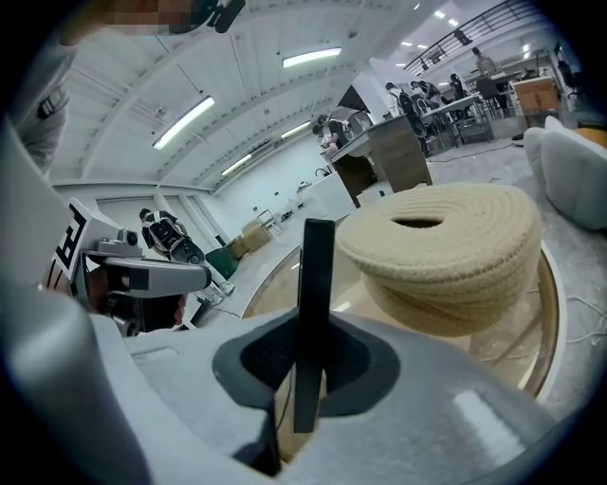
Query: Judging by depth only, is point 210,220 nearer to the viewer than point 395,186?
Result: No
Query: whether point 210,227 is farther from the viewer than point 255,124
Result: Yes
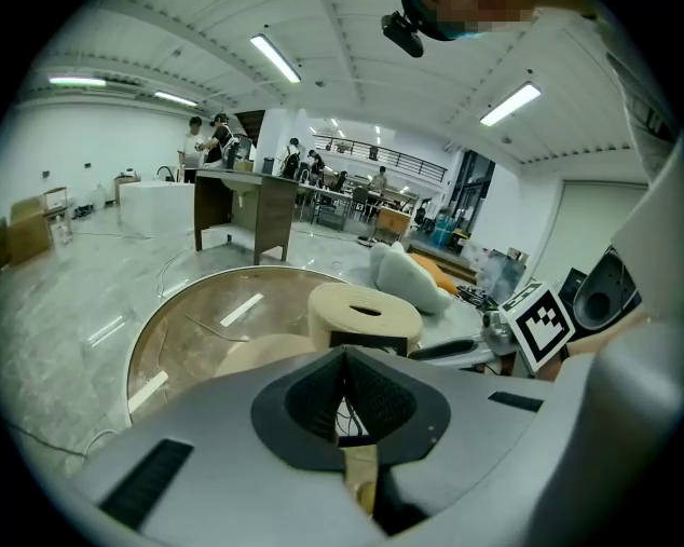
Query: Judging by depth only, is point 210,241 nearer to the viewer than point 356,255?
Result: Yes
Query: whether point 478,314 is farther from the viewer than point 463,253
Result: No
